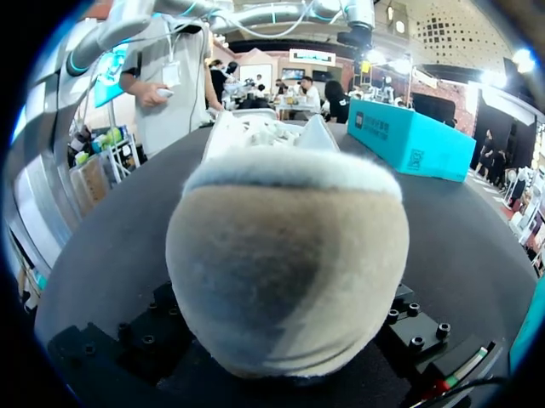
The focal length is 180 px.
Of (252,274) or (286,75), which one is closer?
(252,274)

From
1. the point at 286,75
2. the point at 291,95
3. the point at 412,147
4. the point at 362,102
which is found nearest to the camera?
the point at 412,147

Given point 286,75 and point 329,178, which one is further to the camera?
point 286,75

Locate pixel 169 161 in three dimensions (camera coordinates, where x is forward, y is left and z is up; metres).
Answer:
(0.367, 0.283, 0.117)

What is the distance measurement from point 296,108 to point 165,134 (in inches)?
80.25

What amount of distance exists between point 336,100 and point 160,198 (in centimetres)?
186.3

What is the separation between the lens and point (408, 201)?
23.9cm

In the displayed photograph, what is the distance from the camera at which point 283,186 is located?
48 millimetres

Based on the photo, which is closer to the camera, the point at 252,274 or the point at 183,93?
the point at 252,274

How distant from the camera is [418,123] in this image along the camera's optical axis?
0.254m

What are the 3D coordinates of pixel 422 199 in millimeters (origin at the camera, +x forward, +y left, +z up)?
(246, -242, 17)

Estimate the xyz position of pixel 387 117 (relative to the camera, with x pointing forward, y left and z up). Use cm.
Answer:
(33.4, -24.5, 21.7)

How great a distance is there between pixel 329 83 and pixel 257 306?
6.604 feet

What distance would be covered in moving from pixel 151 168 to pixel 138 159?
1891mm

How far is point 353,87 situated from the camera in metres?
3.871

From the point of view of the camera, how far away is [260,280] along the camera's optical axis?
1.62 inches

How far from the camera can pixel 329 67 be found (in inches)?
143.05

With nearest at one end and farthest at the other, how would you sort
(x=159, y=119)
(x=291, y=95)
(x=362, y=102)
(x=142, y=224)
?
(x=142, y=224), (x=362, y=102), (x=159, y=119), (x=291, y=95)

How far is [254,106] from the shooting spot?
126.9cm

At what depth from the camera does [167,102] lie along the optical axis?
54.8 cm

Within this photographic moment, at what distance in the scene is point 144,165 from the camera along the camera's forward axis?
37.0 cm

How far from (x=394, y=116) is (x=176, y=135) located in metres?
0.865

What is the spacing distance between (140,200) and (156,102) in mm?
526
